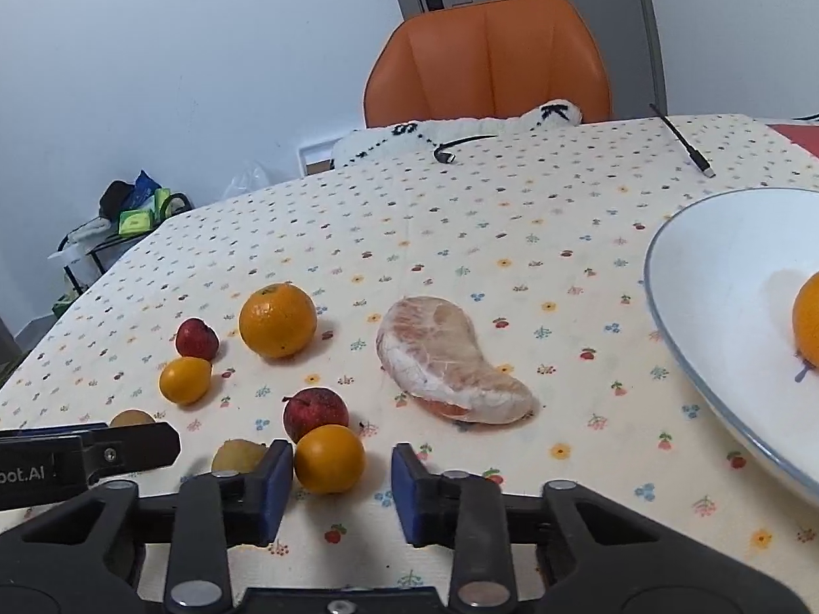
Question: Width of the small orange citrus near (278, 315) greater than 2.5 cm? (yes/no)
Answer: Yes

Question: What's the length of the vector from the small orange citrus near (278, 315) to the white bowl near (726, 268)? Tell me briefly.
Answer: I'd say 21.9 cm.

